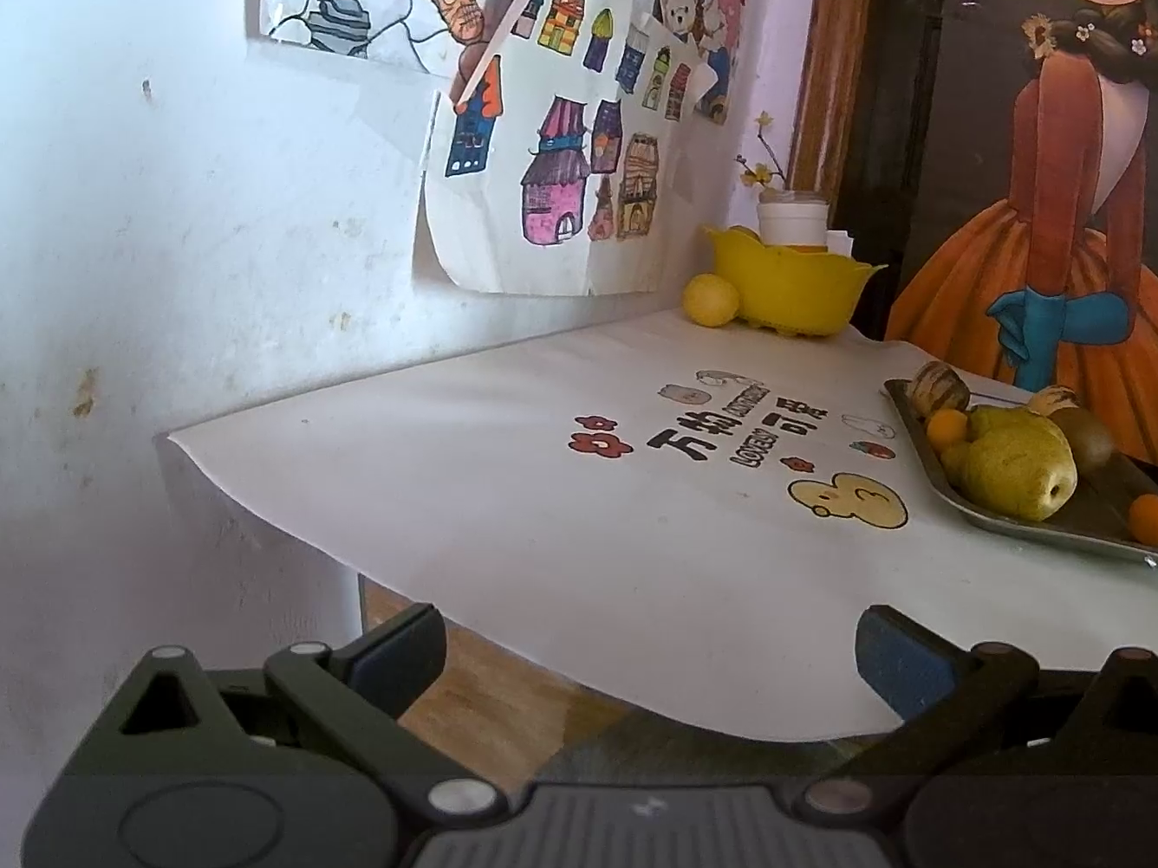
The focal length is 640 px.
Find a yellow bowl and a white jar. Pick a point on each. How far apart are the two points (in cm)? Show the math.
Yellow bowl: at (791, 293), depth ≈ 66.7 cm
White jar: at (791, 219), depth ≈ 67.1 cm
Gap across the image ≈ 8.8 cm
Depth gap = 67.1 − 66.7 = 0.4 cm
Distance = √(gap across the image² + depth gap²) = √(8.8² + 0.4²) = 8.8 cm
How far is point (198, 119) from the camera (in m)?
0.188
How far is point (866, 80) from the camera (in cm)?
89.1
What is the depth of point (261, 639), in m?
0.294
